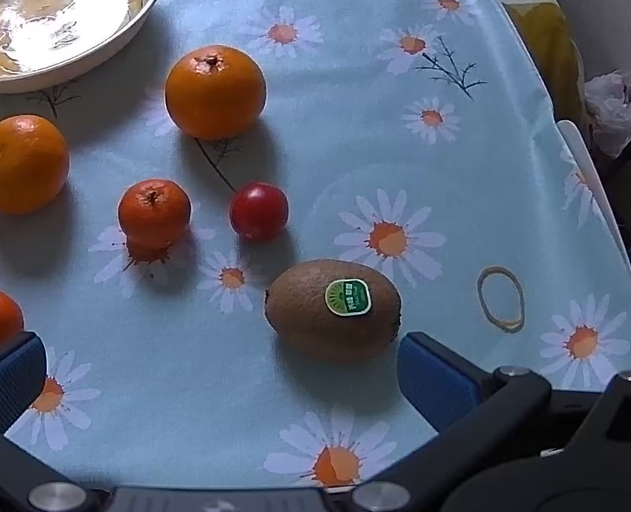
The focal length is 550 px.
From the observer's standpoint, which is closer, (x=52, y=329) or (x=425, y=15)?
(x=52, y=329)

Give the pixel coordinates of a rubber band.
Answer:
(501, 296)

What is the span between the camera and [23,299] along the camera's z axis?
275 millimetres

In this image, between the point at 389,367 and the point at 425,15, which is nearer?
the point at 389,367

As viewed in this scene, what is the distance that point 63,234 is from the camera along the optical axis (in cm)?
29.6

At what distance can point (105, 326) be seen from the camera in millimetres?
275

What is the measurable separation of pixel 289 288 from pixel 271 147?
0.112 meters

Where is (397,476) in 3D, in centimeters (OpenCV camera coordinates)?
(1.1, 2.9, 6.7)

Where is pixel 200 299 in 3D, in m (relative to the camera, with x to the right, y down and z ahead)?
(-0.061, 0.023, 0.289)

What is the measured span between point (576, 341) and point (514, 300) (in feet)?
0.149

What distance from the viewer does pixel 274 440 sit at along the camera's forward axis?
25.7cm

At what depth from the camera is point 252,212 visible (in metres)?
0.291

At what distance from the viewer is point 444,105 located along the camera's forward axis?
0.372 m

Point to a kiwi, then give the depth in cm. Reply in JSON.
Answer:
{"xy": [331, 309], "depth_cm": 25.6}

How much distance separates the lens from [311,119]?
35.4cm

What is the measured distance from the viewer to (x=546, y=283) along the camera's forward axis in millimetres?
311

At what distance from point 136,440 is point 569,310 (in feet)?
0.807

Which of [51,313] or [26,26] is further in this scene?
[26,26]

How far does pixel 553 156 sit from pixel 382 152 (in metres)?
0.117
